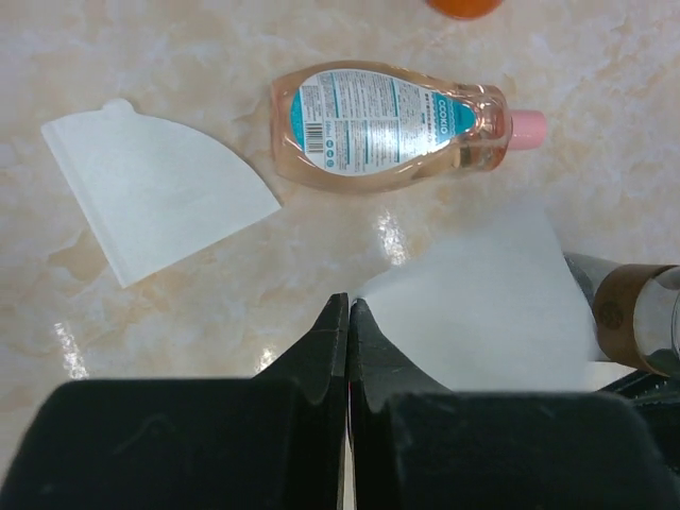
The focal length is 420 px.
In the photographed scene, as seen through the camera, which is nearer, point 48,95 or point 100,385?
point 100,385

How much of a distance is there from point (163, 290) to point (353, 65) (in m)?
0.20

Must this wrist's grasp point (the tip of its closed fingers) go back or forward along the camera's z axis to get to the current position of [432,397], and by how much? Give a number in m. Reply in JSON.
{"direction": "back", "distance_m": 0.116}

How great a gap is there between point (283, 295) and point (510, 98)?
25.0 cm

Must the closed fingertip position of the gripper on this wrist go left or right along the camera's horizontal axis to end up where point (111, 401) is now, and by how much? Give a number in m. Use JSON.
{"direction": "left", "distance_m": 0.020}

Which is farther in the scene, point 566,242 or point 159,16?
point 566,242

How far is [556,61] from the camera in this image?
36.0 centimetres

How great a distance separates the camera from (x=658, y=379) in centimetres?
38.1

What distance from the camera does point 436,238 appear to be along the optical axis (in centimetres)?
33.0

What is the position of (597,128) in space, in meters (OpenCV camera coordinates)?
(0.227, -0.115, 0.370)

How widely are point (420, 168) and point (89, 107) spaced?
0.732 ft

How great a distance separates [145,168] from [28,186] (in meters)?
0.07

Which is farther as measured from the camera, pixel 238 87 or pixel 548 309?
pixel 548 309

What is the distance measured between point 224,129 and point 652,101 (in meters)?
0.39

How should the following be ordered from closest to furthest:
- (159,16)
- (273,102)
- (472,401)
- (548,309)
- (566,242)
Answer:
1. (472,401)
2. (273,102)
3. (159,16)
4. (548,309)
5. (566,242)

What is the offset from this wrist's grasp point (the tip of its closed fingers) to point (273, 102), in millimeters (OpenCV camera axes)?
(-45, -114, 108)

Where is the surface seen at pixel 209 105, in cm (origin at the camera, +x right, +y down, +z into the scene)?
(-9.5, -10.5, 29.0)

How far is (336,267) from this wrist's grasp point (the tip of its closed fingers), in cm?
16.1

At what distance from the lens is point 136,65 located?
0.913ft

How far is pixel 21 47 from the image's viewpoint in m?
0.26

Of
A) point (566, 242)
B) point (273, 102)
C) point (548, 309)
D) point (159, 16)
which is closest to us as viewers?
point (273, 102)

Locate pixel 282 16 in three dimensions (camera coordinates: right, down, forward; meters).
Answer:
(-0.047, -0.176, 0.303)

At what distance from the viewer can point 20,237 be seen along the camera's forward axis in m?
0.26

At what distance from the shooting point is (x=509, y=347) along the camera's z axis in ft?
1.12

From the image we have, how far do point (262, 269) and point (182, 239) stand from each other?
5.8 cm

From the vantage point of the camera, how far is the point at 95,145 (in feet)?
0.89

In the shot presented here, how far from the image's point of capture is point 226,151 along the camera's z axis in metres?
0.29
